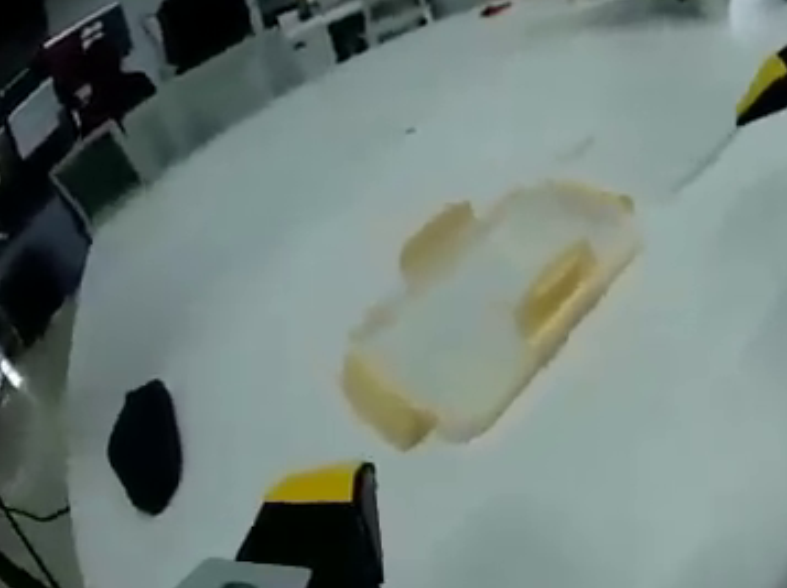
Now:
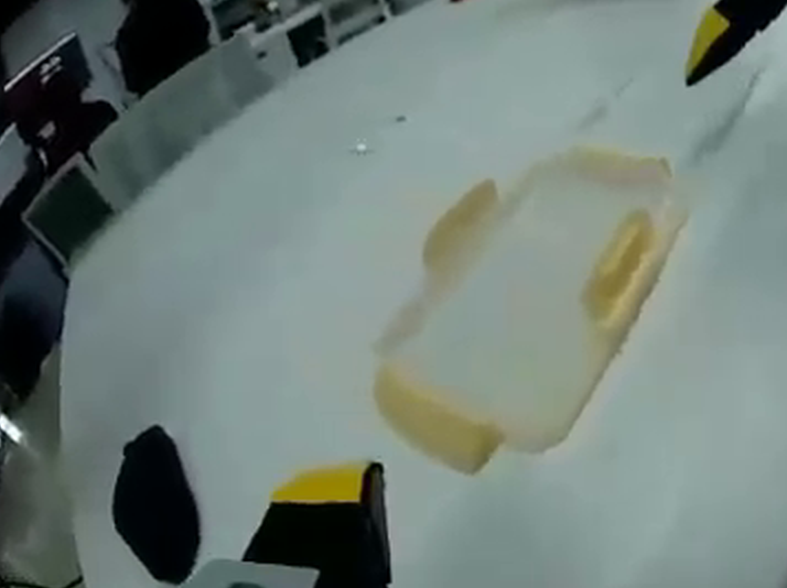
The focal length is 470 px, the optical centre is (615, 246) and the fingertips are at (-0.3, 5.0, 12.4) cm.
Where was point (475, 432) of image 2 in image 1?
[411, 414]
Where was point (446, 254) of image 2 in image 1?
[421, 263]
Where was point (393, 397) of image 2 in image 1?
[355, 378]
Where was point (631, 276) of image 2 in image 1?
[565, 300]
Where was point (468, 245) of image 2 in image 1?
[443, 257]
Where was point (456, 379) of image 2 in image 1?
[409, 371]
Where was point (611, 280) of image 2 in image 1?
[544, 302]
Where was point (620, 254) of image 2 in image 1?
[557, 279]
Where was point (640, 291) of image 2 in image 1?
[573, 315]
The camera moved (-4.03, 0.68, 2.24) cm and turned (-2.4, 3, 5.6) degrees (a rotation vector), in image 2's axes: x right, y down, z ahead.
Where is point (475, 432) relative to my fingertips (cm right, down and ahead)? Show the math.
Same point in image 1: (411, 414)
Lens distortion: too large to triangulate
Estimated depth ≈ 16.3 cm
Right of the camera ≈ -5.4 cm
Down from the camera ≈ 7.1 cm
Offset = (right, down, depth) - fingertips = (-5.4, 7.1, 16.3) - (-0.3, 5.0, 12.4) = (-5.1, 2.1, 3.9) cm
Between the fingers? no
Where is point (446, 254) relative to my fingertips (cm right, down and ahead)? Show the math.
Same point in image 1: (421, 263)
Lens distortion: too large to triangulate
Estimated depth ≈ 22.8 cm
Right of the camera ≈ -8.6 cm
Down from the camera ≈ 0.4 cm
Offset = (right, down, depth) - fingertips = (-8.6, 0.4, 22.8) - (-0.3, 5.0, 12.4) = (-8.3, -4.6, 10.4) cm
Between the fingers? no
